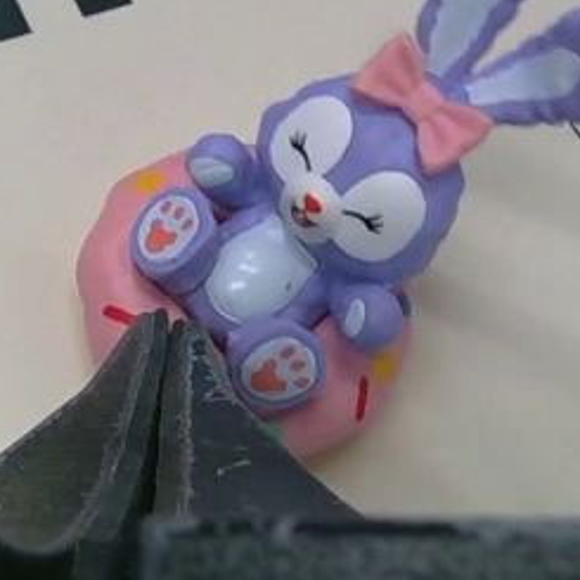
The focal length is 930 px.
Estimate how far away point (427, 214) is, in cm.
14.6
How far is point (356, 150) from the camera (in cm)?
14.7
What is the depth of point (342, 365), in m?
0.158
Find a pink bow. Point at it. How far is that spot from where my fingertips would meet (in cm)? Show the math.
Where the fingertips would meet: at (173, 336), depth ~ 14.9 cm
Pink bow: at (394, 79), depth ~ 14.7 cm
Forward = object depth - fingertip depth = 14.7 - 14.9 = -0.2 cm
Right of the fingertips ~ 3.5 cm
Down from the fingertips ~ -4.1 cm
Straight-line distance = sqrt(forward**2 + right**2 + down**2) = sqrt((-0.2)**2 + 3.5**2 + (-4.1)**2) = 5.4 cm
